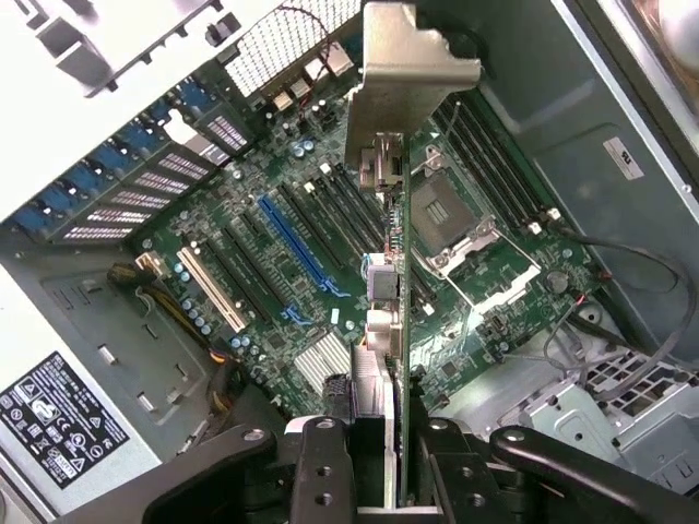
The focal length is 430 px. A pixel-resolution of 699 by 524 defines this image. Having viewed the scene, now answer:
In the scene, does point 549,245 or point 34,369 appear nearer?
point 34,369

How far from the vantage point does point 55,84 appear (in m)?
0.383

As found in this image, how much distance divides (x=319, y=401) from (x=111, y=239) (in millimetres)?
222

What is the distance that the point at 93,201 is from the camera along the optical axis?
268 millimetres

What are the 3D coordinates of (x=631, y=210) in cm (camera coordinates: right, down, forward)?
(19.7, -4.0, 29.7)

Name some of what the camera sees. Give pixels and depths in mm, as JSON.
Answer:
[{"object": "motherboard", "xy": [272, 251], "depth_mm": 378}, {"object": "pale metal bracket", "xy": [410, 67], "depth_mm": 89}, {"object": "processor socket", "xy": [441, 213], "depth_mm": 377}]

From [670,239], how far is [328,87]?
0.279 metres

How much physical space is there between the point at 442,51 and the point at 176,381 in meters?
0.295

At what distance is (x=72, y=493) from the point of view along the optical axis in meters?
0.243

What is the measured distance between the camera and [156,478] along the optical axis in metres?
0.084

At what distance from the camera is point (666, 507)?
0.075m

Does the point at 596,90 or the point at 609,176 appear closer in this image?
the point at 596,90

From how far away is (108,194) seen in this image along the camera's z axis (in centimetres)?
27.3

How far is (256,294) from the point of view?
0.381 meters

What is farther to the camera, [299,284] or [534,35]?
[299,284]

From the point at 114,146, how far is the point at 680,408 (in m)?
0.429

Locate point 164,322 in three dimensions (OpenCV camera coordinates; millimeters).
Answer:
(-152, 46, 354)

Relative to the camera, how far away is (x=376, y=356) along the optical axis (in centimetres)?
14.6
